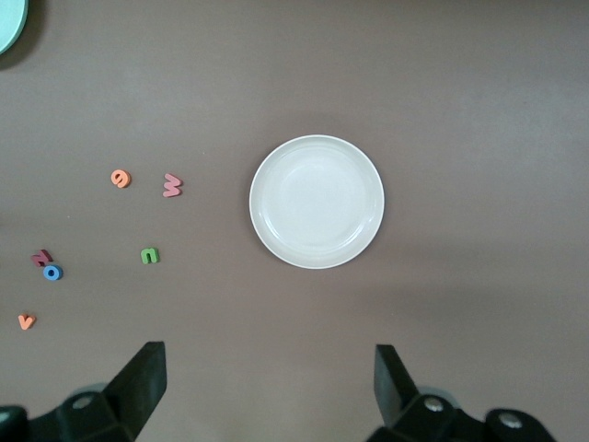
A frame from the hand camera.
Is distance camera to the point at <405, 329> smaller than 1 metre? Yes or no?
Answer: yes
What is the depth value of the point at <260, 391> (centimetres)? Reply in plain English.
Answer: The point at <260, 391> lies at roughly 60.6 centimetres from the camera.
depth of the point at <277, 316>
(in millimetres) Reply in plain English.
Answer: The point at <277, 316> has a depth from the camera of 582 millimetres.
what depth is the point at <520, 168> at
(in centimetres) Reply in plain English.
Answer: From the viewpoint of this photo, the point at <520, 168> is 53.4 centimetres away.
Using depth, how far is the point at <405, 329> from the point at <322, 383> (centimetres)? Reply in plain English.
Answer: distance from the point at <405, 329> to the point at <322, 383> is roughly 16.7 centimetres
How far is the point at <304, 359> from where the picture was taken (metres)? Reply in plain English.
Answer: Relative to the camera, the point at <304, 359> sits at a depth of 0.594 metres.
